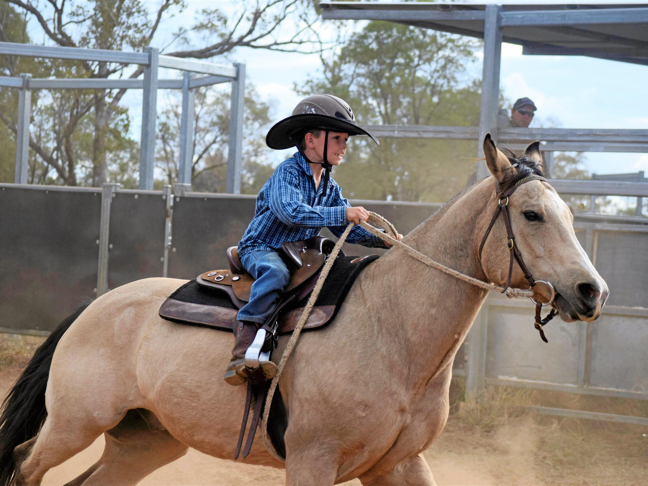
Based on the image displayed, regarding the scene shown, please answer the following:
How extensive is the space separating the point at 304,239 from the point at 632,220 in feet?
37.8

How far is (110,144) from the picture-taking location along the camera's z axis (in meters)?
38.0

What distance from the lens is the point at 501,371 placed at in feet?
42.8

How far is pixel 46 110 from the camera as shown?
39162mm

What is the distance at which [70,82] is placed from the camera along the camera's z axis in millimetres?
22361

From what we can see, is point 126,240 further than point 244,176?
No

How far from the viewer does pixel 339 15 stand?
13228mm

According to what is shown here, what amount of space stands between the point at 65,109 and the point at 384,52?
1906 cm

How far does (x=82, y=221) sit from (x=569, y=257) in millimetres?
11158

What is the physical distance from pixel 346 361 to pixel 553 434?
705 cm

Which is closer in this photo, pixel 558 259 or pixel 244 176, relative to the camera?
pixel 558 259

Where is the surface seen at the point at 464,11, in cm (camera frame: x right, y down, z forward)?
(151, -248, 1317)

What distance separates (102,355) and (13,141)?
1286 inches

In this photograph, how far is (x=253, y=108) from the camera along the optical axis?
6466 cm

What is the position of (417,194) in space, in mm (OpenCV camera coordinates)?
(4308, -2233, 56404)

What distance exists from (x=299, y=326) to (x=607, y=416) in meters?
7.05

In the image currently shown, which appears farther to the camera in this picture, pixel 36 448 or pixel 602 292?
pixel 36 448

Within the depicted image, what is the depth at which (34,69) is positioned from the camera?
116 ft

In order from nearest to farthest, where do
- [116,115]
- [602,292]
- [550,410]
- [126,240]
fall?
[602,292] → [550,410] → [126,240] → [116,115]

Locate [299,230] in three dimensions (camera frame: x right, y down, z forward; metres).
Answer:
(-0.13, -0.06, 6.59)

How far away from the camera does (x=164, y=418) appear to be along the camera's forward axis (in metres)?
6.55

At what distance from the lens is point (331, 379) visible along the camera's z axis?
5496 mm

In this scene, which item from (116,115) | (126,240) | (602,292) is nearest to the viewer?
(602,292)
